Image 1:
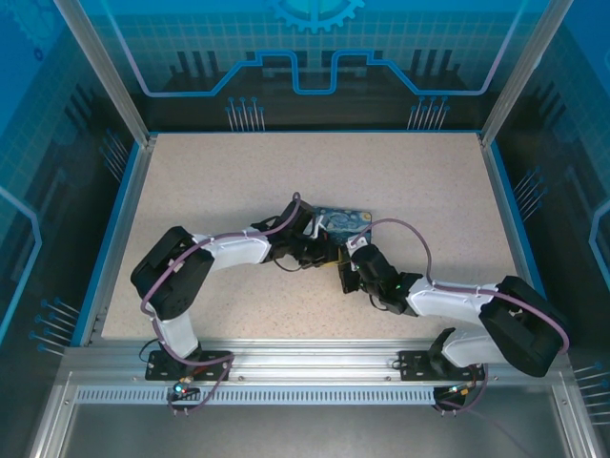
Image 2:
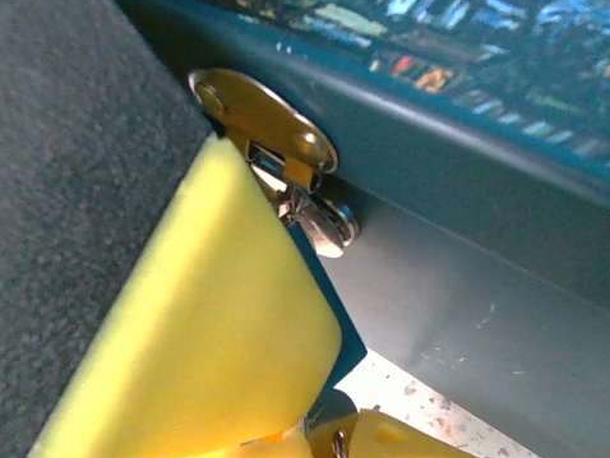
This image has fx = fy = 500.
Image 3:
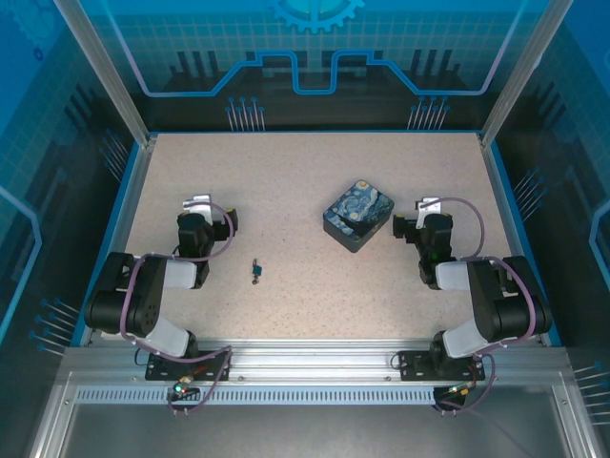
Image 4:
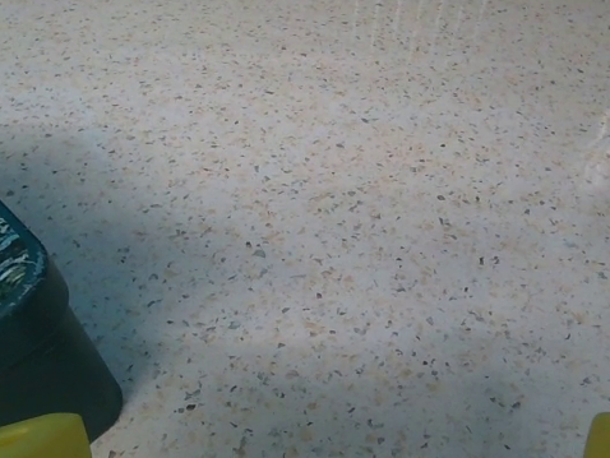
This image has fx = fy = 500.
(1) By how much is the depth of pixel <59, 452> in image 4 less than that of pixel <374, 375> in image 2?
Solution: 5.0 cm
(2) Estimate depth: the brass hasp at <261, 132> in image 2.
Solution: 6.9 cm
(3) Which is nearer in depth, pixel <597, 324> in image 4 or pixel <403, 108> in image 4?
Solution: pixel <597, 324> in image 4
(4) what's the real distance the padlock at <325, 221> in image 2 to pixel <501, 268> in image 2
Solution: 2.6 cm
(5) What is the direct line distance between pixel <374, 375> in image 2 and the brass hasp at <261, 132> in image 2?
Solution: 8.9 cm
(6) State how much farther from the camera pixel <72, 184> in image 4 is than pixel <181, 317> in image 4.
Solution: 4.6 cm
